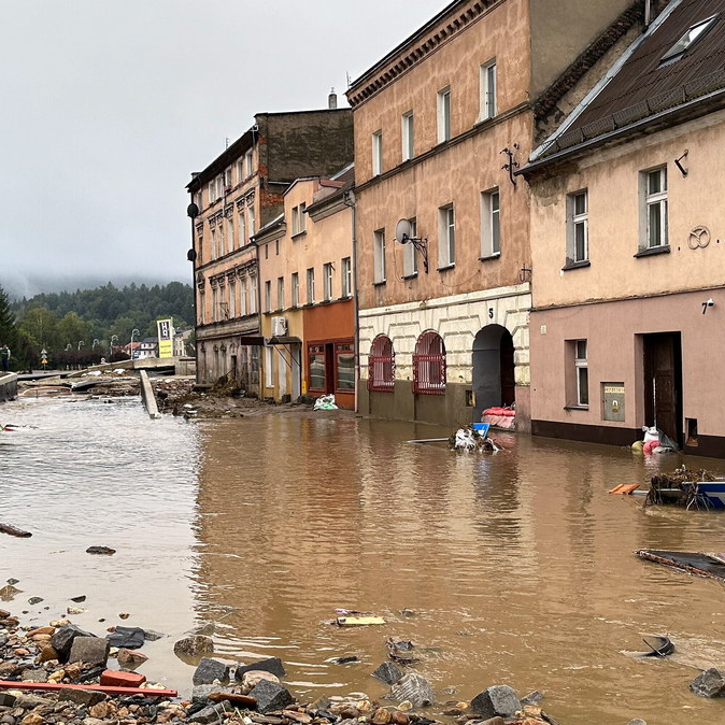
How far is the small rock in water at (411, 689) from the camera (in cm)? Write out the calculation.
Edges: (386, 697), (434, 697)
Real span ~ 25.3 cm
Span in the image = 434 - 386 = 48 px
Focal length ~ 1010 px
Distance from the camera = focal length * real span / span in the image = 1010 * 25.3 / 48 = 532.4 cm
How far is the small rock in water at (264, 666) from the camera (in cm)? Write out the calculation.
Edges: (234, 672), (285, 671)
Real span ~ 29.0 cm
Span in the image = sqrt((285 - 234)**2 + (672 - 671)**2) = 51 px
Distance from the camera = focal length * real span / span in the image = 1010 * 29.0 / 51 = 574.3 cm
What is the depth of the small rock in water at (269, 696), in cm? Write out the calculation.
Edges: (255, 709), (290, 692)
Real span ~ 19.8 cm
Span in the image = sqrt((290 - 255)**2 + (709 - 692)**2) = 39 px
Distance from the camera = focal length * real span / span in the image = 1010 * 19.8 / 39 = 512.8 cm
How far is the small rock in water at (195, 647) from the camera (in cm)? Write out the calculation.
Edges: (173, 645), (213, 645)
Real span ~ 25.0 cm
Span in the image = 213 - 173 = 40 px
Distance from the camera = focal length * real span / span in the image = 1010 * 25.0 / 40 = 631.2 cm
